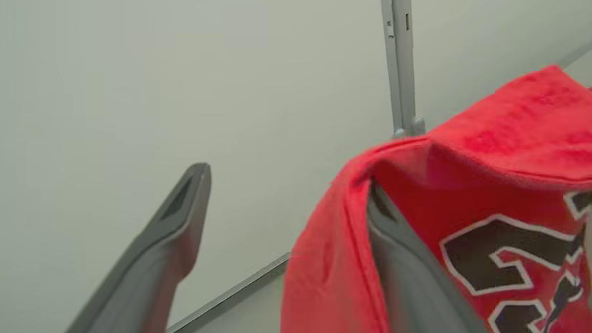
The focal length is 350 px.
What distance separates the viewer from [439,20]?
807mm

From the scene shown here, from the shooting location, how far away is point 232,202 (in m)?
0.69

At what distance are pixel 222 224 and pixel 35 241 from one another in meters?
0.33

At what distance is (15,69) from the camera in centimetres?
41.3

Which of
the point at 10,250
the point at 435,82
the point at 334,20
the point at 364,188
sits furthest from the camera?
the point at 435,82

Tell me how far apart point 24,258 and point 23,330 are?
15.1 cm

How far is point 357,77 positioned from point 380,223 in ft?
2.29

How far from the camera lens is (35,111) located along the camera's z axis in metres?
0.45

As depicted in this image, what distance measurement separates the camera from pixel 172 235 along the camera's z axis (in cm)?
7.5

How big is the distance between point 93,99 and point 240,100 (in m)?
0.24

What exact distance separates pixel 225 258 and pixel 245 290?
156mm

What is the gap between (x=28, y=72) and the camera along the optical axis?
0.42m

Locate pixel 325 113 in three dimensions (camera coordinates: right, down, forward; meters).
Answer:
(0.063, -0.114, 0.734)

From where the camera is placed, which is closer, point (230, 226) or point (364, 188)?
point (364, 188)

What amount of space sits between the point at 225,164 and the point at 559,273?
548mm

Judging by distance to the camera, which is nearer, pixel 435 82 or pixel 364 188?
pixel 364 188

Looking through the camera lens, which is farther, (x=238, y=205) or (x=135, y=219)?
(x=238, y=205)

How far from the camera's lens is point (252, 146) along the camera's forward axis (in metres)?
0.67

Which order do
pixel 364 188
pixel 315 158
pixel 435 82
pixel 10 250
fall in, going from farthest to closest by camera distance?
pixel 435 82 > pixel 315 158 > pixel 10 250 > pixel 364 188

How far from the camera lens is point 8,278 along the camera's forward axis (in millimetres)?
515

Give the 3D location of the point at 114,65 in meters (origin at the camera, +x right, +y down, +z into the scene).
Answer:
(-0.266, -0.149, 0.480)

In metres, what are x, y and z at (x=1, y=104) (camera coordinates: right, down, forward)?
(-0.394, -0.083, 0.421)

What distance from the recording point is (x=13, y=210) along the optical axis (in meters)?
0.48
